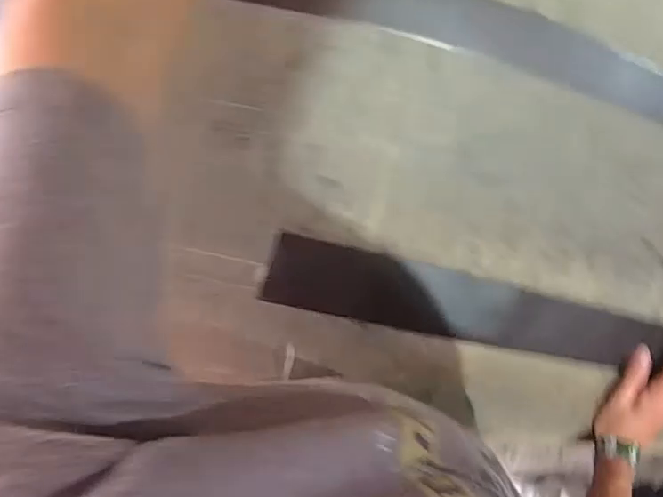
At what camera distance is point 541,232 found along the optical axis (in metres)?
0.450

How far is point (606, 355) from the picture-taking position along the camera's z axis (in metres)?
0.499

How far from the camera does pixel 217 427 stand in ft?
0.603

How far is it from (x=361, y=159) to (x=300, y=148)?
0.158 ft

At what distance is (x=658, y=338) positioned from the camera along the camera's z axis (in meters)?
0.489

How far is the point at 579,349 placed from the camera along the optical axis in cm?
50.0

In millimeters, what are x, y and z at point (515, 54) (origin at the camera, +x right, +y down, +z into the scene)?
(145, -151, 391)

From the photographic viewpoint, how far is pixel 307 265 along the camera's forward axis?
0.456m

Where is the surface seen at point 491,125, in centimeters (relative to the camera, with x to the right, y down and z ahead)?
(12.7, -9.7, 41.4)

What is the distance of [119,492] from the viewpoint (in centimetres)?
12.9

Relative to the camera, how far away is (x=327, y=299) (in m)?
0.468

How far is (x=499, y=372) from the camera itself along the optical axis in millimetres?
512

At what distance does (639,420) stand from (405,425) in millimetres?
386

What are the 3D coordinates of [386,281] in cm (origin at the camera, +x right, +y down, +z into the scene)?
(4.7, 2.8, 46.3)
